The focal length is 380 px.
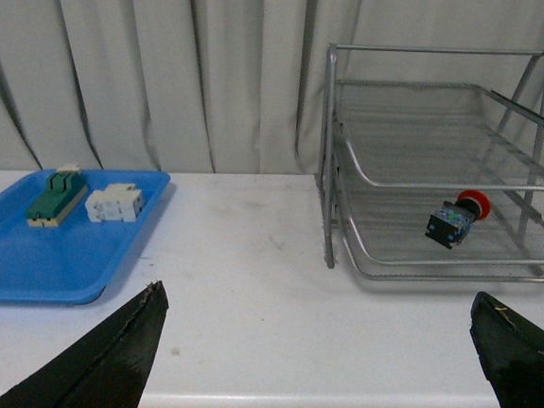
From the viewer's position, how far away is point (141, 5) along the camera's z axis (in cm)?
56.3

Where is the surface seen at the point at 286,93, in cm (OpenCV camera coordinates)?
(2.4, -18.7, 64.2)

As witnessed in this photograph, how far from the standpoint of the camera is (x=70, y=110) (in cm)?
67.4

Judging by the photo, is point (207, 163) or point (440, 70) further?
point (207, 163)

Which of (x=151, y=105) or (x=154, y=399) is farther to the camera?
(x=151, y=105)

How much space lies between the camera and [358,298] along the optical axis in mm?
460

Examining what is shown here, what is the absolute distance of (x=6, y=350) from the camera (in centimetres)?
39.2

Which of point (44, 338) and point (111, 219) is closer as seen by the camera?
point (44, 338)

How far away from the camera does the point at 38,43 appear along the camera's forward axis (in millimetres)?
611

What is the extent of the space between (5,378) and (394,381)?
37.7cm

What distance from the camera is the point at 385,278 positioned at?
43.9 cm

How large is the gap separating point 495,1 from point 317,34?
271 millimetres

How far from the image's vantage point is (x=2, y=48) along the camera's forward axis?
61.7 centimetres

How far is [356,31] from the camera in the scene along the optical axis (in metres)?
0.59

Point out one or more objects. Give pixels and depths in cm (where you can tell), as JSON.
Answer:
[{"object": "green-and-cream block", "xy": [55, 197], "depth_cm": 61.3}, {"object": "white block", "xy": [114, 204], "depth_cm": 59.2}, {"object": "blue tray", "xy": [33, 261]}]

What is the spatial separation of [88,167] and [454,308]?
0.69 m

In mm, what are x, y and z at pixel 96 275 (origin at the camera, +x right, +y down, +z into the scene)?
(-230, 94, 494)

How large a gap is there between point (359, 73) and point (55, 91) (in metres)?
0.52
